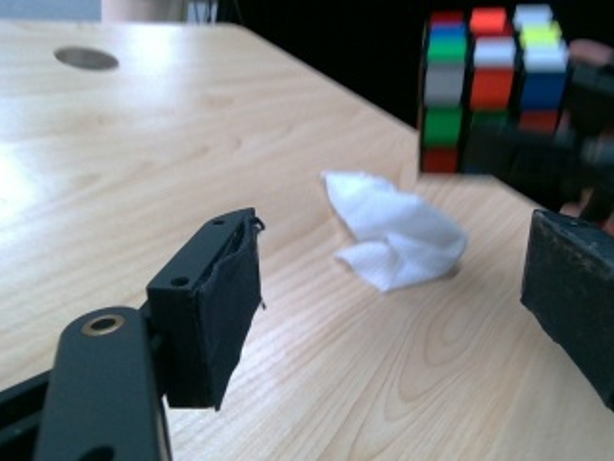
[request] I'm curious how wide the white tissue seen at x=405, y=252 is. Tell me briefly.
[reply] The physical width of the white tissue seen at x=405, y=252 comes out to 2.6 inches.
[request] The white tissue seen at x=405, y=252 length? Tell me briefly.
[reply] The estimate for the length of the white tissue seen at x=405, y=252 is 4.0 inches.
[request] Range to the white tissue seen at x=405, y=252? Tell me briefly.
[reply] The camera sees the white tissue seen at x=405, y=252 at a depth of 11.2 inches.
